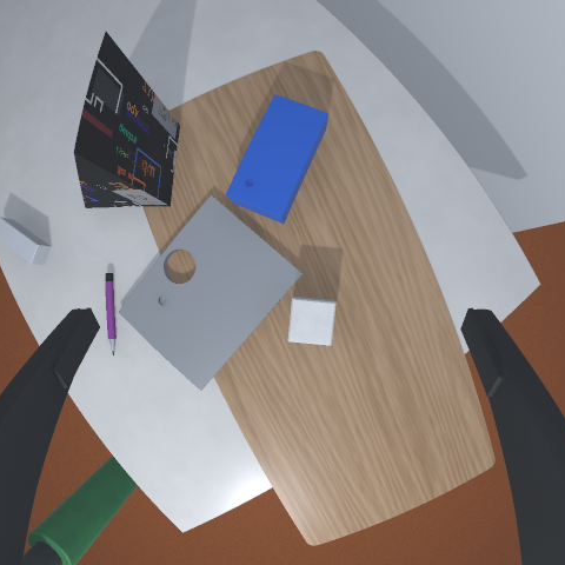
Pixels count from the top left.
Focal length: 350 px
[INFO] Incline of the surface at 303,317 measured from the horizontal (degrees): 0 degrees
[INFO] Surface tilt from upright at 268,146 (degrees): 90 degrees
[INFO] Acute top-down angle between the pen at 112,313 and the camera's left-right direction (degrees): 89 degrees
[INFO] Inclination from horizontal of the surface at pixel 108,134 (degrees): 90 degrees
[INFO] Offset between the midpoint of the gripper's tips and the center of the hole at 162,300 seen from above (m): 0.14 m
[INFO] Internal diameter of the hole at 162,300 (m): 0.01 m
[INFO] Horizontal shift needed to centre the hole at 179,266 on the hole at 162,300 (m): 0.04 m
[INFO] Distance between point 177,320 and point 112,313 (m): 0.08 m
